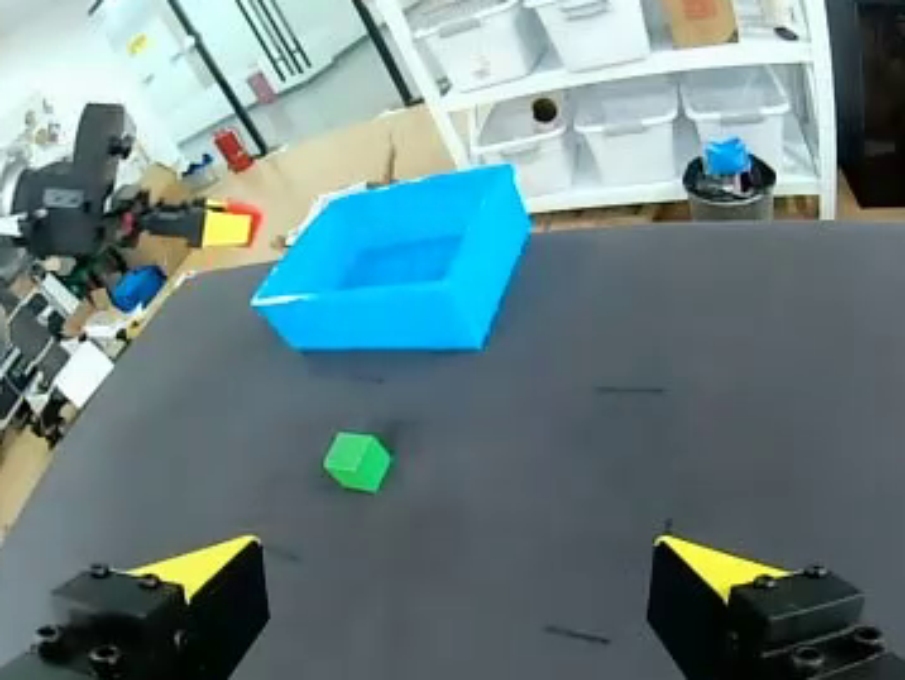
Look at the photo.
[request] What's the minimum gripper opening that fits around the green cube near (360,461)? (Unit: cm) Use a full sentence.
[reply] The real width of the green cube near (360,461) is roughly 4.6 centimetres.
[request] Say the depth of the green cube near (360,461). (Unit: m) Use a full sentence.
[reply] Seen from the camera, the green cube near (360,461) lies at a depth of 0.348 metres.
